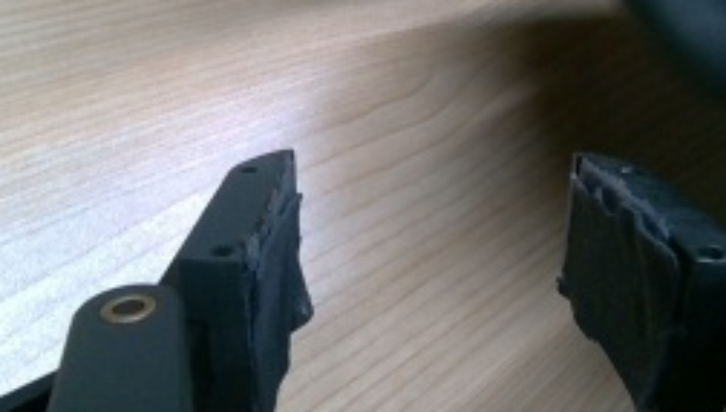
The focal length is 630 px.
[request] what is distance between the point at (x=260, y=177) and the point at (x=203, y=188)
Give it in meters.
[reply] Straight line: 0.074 m.
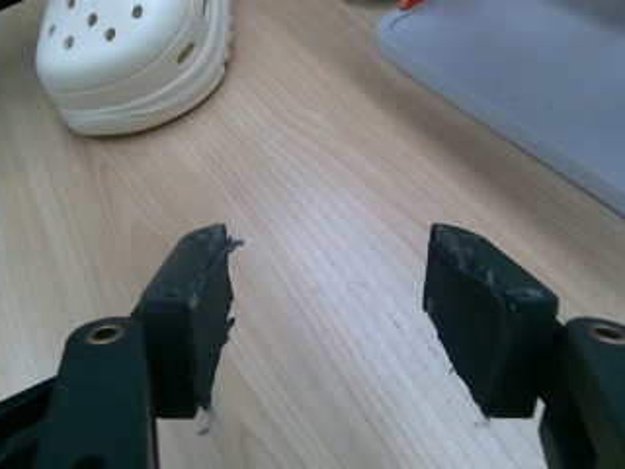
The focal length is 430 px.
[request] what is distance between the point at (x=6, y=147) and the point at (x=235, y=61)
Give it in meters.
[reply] Straight line: 0.170 m.
